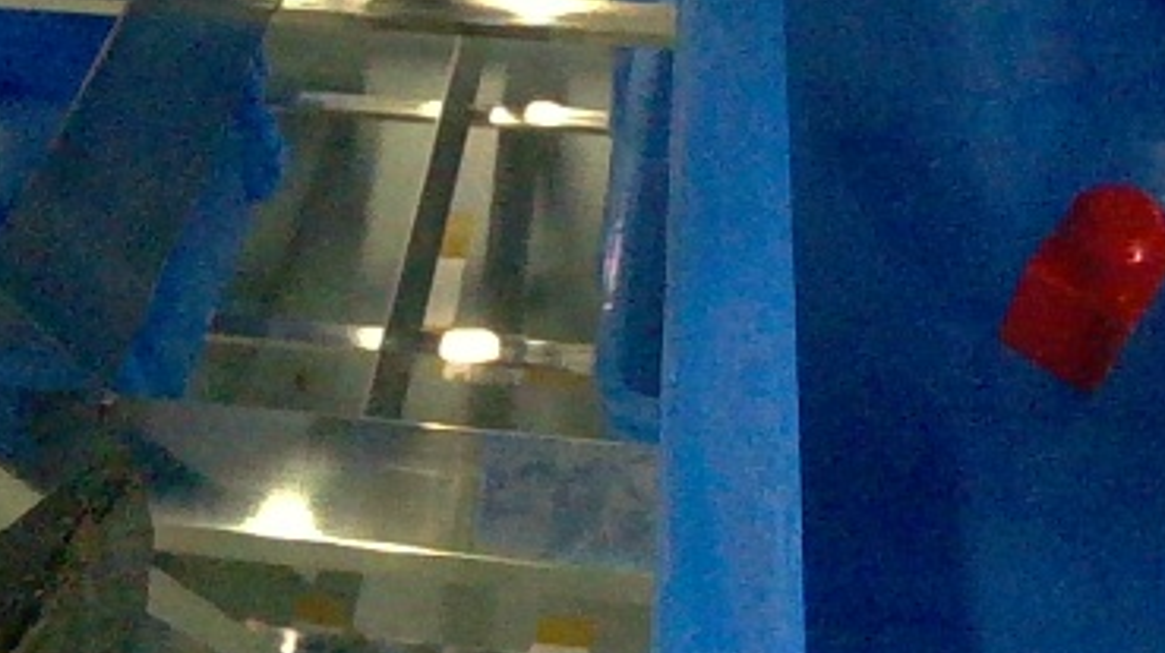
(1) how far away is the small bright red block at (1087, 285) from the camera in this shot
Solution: The depth is 33 cm.
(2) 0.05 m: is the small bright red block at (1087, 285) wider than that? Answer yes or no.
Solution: No.
